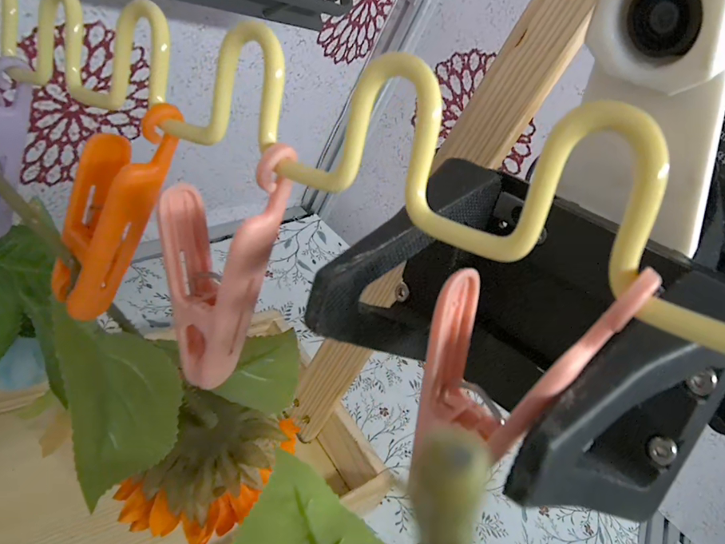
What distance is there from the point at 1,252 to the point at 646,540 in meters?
0.834

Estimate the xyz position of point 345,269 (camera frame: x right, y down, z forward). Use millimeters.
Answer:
(-4, -1, 152)

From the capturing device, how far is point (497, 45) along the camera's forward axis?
30.72 inches

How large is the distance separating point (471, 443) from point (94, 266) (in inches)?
6.17

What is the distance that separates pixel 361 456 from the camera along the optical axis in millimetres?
569

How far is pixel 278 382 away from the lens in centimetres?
27.3

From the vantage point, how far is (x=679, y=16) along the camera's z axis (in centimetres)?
13.6

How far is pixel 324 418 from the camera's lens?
582 millimetres

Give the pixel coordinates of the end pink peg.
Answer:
(453,342)

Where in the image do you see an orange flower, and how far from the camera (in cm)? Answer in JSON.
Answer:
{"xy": [202, 490], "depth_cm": 27.1}

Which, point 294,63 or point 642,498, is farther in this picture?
point 294,63

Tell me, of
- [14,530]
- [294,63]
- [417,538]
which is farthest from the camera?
[294,63]

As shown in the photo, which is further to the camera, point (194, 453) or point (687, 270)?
point (194, 453)

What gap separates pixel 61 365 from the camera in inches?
8.68

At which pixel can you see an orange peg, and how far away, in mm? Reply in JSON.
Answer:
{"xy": [102, 234], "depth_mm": 182}

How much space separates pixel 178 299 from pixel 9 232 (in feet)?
0.430

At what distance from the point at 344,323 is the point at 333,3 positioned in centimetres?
44.0

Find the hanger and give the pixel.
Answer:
(273, 89)

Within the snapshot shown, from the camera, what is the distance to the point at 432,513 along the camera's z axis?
67 mm

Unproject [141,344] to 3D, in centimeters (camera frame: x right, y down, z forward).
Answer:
(-7.9, 2.5, 21.4)

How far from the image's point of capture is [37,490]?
45.5 cm
